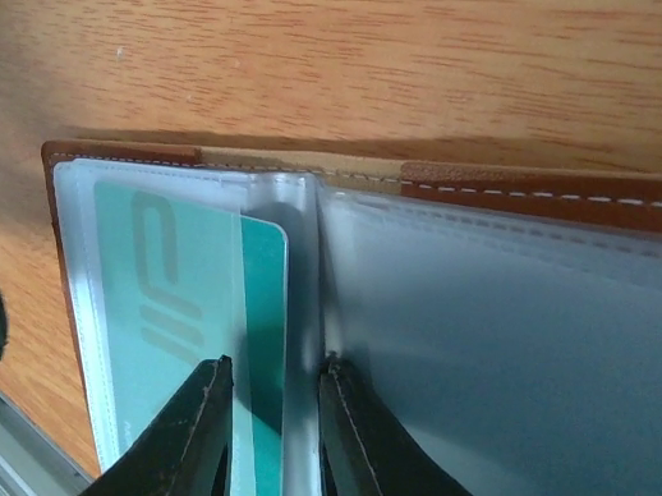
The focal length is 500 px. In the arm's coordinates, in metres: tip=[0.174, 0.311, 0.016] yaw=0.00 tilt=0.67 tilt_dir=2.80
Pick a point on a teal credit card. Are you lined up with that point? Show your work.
Teal credit card: pixel (194, 275)
Spot straight below the gripper: (275, 386)
Error right in the image ≈ -0.019 m
Error up in the image ≈ 0.019 m
Image right, in the arm's axes = (cos(yaw), sin(yaw)) = (cos(0.00), sin(0.00)) = (1.000, 0.000)
Image up, in the arm's axes = (-sin(yaw), cos(yaw)) = (0.000, 1.000)
Move = error right × image right + error up × image up = -0.019 × (1.000, 0.000) + 0.019 × (0.000, 1.000) = (-0.019, 0.019) m
New position = tip + move = (0.174, 0.311) + (-0.019, 0.019) = (0.155, 0.330) m
Length of the move = √((-0.019)² + 0.019²) = 0.027 m
Lined up (within 0.02 m)? 0.027 ≥ 0.02, so no
